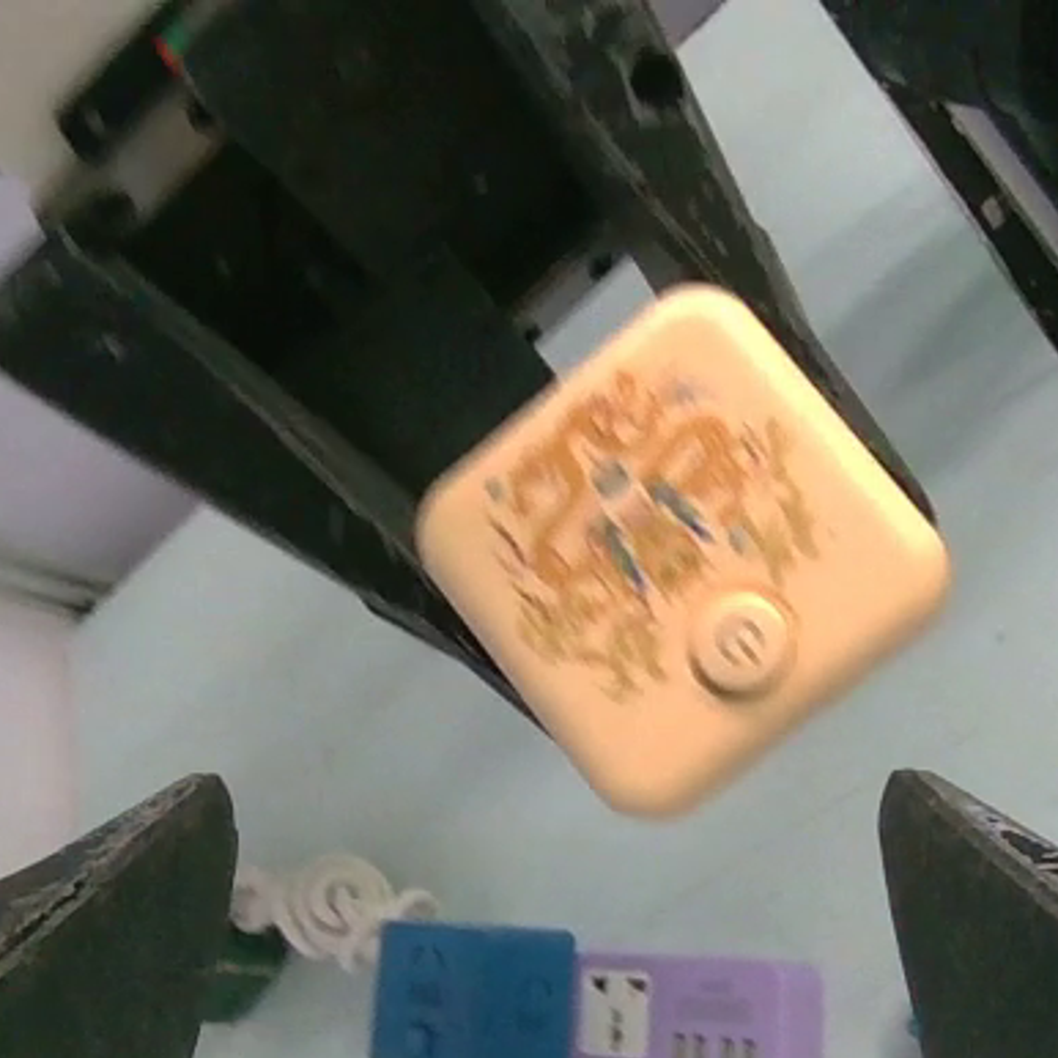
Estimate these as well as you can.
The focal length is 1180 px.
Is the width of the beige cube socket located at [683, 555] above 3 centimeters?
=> Yes
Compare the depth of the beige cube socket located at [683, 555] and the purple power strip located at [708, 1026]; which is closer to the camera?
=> beige cube socket
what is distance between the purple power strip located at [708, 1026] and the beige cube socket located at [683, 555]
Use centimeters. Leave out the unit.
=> 33.6
